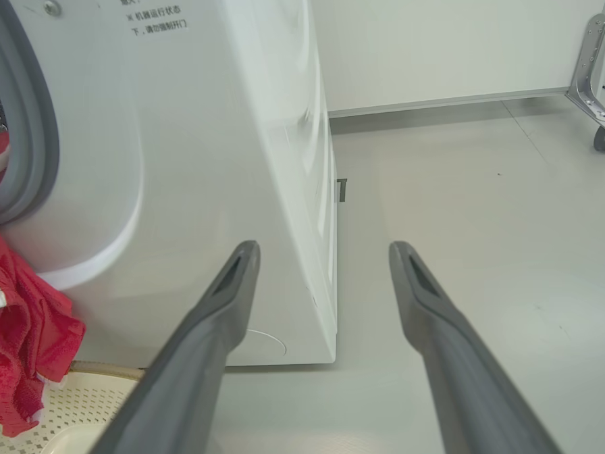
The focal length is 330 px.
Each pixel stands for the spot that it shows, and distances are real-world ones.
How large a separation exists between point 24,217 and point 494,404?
13.65 inches

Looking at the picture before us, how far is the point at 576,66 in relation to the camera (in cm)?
69.2

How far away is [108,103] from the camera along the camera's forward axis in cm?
20.4

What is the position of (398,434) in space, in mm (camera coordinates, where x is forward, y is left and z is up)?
(347, -106, -229)

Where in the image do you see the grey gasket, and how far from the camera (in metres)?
[34,113], 0.210 metres

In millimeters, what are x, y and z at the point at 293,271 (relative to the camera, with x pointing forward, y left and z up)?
(280, 8, -38)

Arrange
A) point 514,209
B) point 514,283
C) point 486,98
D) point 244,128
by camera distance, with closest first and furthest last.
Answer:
point 244,128 < point 514,283 < point 514,209 < point 486,98

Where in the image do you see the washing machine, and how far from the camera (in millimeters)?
[204, 146], 203 millimeters

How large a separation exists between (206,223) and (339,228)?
39.4 cm

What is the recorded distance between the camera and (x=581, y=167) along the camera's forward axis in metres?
0.62

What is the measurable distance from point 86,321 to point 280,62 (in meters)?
0.32

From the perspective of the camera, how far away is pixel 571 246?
0.49 m

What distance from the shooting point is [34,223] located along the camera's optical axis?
279mm

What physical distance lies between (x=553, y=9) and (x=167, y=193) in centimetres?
80.8

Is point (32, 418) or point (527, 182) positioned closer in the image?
point (32, 418)

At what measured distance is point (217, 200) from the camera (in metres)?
0.23

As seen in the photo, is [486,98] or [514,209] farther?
[486,98]

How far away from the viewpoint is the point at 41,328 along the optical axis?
296mm

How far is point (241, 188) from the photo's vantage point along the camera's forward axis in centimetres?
22.2
